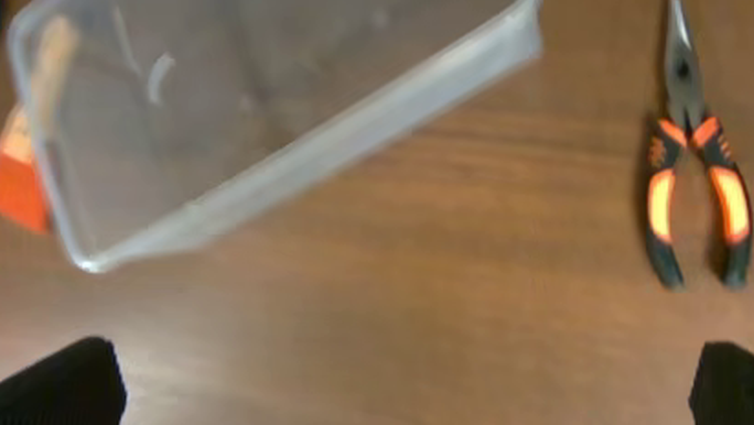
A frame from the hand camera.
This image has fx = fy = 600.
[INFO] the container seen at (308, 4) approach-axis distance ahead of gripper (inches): 15
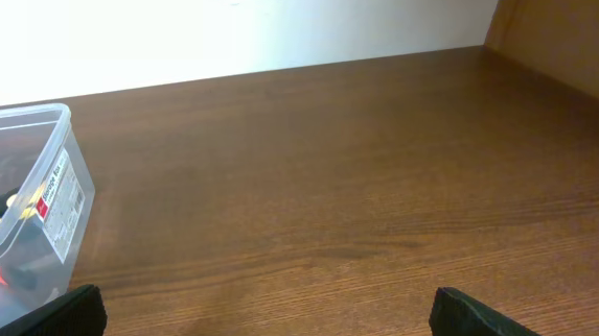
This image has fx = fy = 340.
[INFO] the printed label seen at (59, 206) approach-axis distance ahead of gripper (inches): 6
